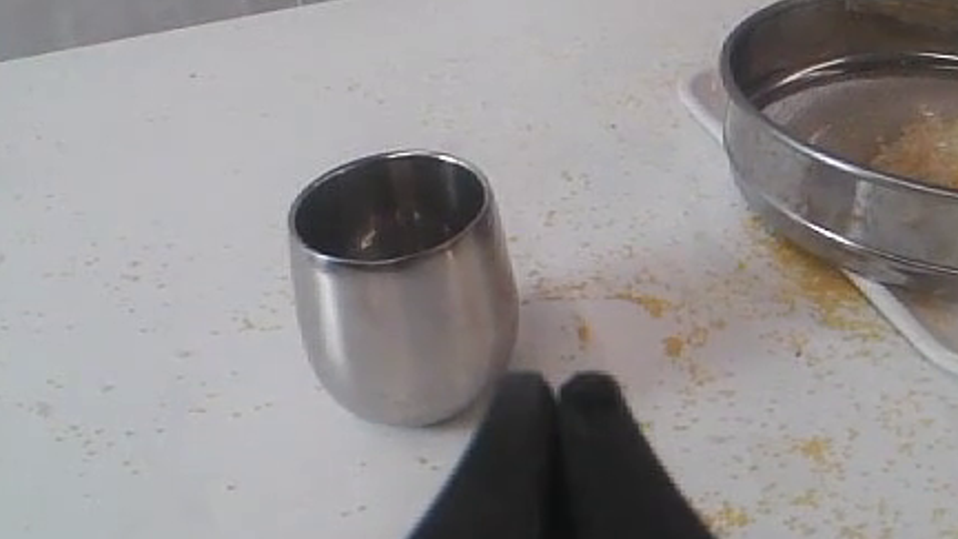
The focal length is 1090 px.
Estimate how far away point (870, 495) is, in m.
0.33
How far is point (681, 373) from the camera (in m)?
0.38
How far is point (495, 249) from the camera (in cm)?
35.6
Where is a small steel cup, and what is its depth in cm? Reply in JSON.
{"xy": [402, 276], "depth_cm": 33.2}
